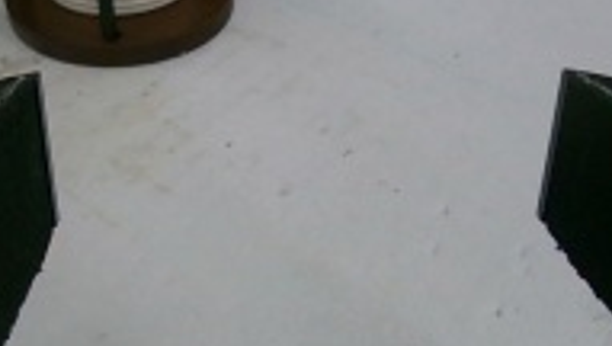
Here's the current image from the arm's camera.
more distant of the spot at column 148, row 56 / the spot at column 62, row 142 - The spot at column 148, row 56.
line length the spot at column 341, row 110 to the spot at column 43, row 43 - 5.1 inches.
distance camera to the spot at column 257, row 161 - 10.0 inches.
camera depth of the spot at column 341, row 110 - 11.1 inches.
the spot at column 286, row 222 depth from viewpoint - 9.2 inches.
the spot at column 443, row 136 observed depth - 10.8 inches.
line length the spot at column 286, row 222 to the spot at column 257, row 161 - 1.2 inches.
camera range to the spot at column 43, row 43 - 11.2 inches.
